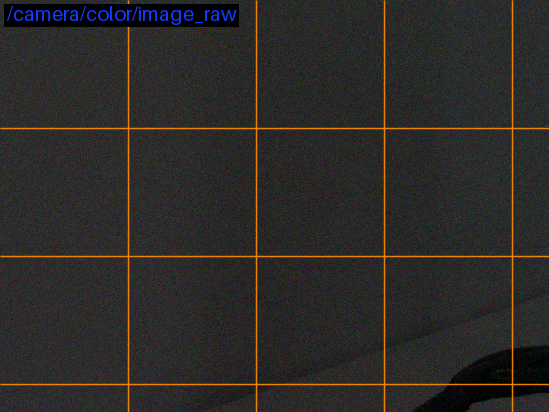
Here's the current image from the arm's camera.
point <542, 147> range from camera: 644 millimetres
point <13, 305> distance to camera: 354 millimetres
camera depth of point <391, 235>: 532 millimetres
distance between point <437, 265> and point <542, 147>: 215 millimetres
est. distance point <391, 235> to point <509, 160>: 193 millimetres
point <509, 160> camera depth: 613 millimetres
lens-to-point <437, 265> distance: 575 millimetres
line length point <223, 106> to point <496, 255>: 397 millimetres
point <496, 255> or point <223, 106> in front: Point <223, 106>
